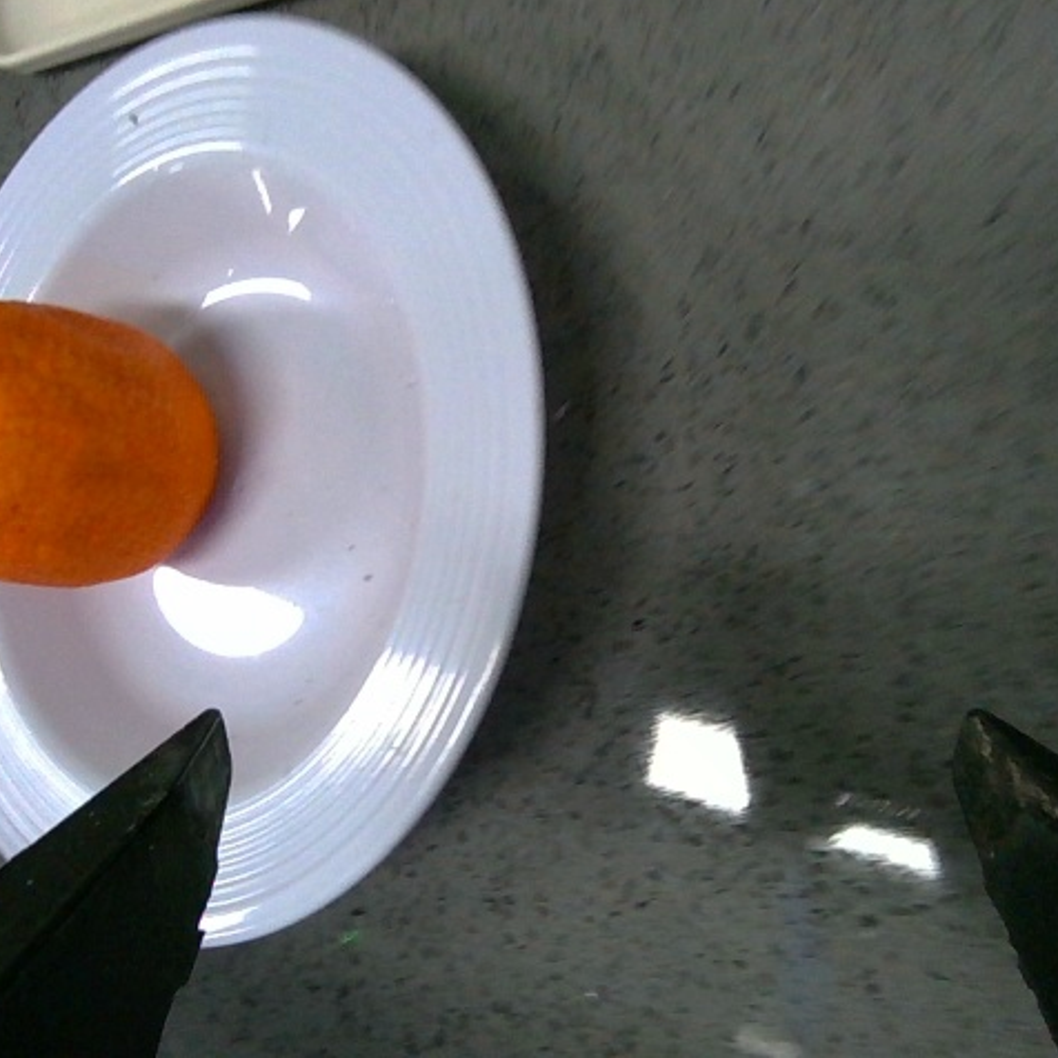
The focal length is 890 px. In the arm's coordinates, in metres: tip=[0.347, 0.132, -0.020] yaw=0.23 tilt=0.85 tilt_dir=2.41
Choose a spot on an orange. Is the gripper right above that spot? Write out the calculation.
Orange: at (47, 436)
Spot straight below the gripper: (778, 704)
Gap right in the picture ≈ -0.138 m
Gap up in the picture ≈ 0.055 m
Picture right, in the arm's axes = (cos(yaw), sin(yaw)) = (cos(0.23), sin(0.23)) = (0.974, 0.228)
Picture up, in the arm's axes = (-sin(yaw), cos(yaw)) = (-0.228, 0.974)
Move = gap right × picture right + gap up × picture up = -0.138 × (0.974, 0.228) + 0.055 × (-0.228, 0.974) = (-0.147, 0.022) m
Goal = tip + move = (0.347, 0.132) + (-0.147, 0.022) = (0.200, 0.154) m
Distance to move = √((-0.147)² + 0.022²) = 0.149 m
Lined up (within 0.02 m)? 0.149 ≥ 0.02, so no
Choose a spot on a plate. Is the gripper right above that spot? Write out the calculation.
Plate: at (256, 192)
Spot straight below the gripper: (778, 704)
Gap right in the picture ≈ -0.118 m
Gap up in the picture ≈ 0.124 m
Picture right, in the arm's axes = (cos(yaw), sin(yaw)) = (cos(0.23), sin(0.23)) = (0.974, 0.228)
Picture up, in the arm's axes = (-sin(yaw), cos(yaw)) = (-0.228, 0.974)
Move = gap right × picture right + gap up × picture up = -0.118 × (0.974, 0.228) + 0.124 × (-0.228, 0.974) = (-0.143, 0.094) m
Goal = tip + move = (0.347, 0.132) + (-0.143, 0.094) = (0.204, 0.226) m
Distance to move = √((-0.143)² + 0.094²) = 0.171 m
Lined up (within 0.02 m)? 0.171 ≥ 0.02, so no
